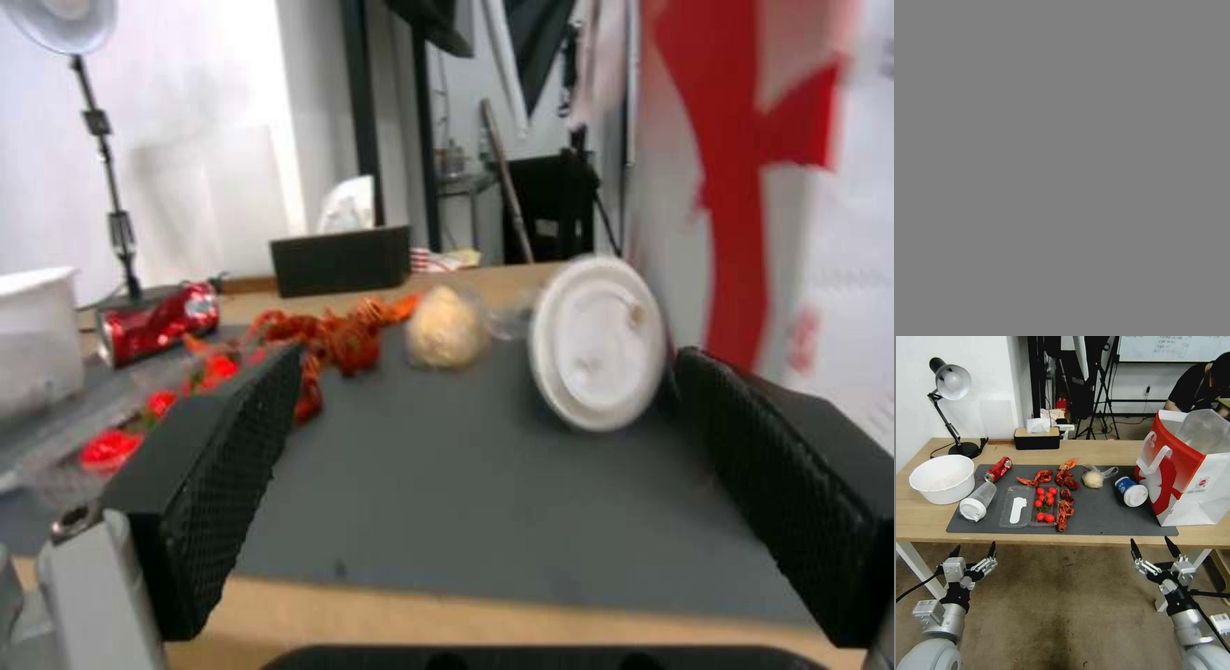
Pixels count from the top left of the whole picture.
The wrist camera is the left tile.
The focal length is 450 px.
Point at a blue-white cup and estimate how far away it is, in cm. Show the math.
Position in the image: (595, 340)
Opposite edges: (527, 346), (666, 339)
Span in the image = sqrt((666 - 527)**2 + (346 - 339)**2) = 139 px
Real span ~ 9.0 cm
Depth = focal length * real span / span in the image = 450 * 9.0 / 139 = 29.1 cm
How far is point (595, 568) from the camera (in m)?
0.207
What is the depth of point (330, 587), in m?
0.219
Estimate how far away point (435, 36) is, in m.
1.237
